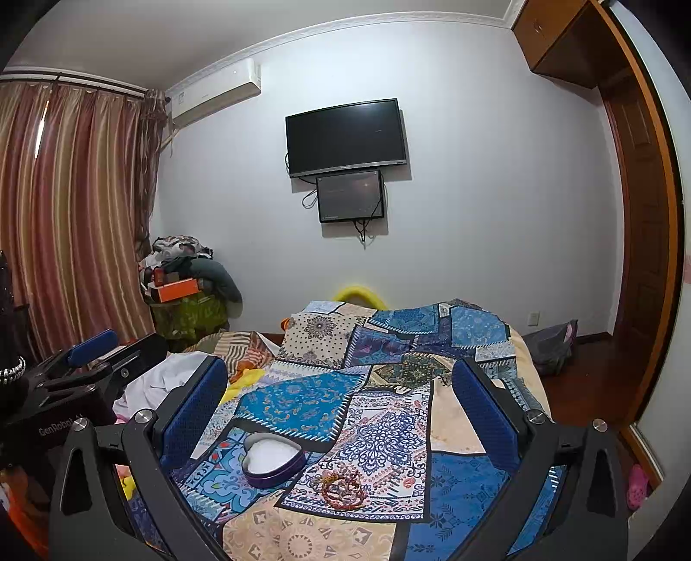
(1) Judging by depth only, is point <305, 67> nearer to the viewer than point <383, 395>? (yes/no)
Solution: no
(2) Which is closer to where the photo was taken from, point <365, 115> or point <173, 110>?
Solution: point <365, 115>
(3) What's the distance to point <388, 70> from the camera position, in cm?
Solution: 131 cm
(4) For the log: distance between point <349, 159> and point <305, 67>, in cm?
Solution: 86 cm
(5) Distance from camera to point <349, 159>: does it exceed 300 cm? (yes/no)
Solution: no
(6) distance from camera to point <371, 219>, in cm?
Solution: 154 cm
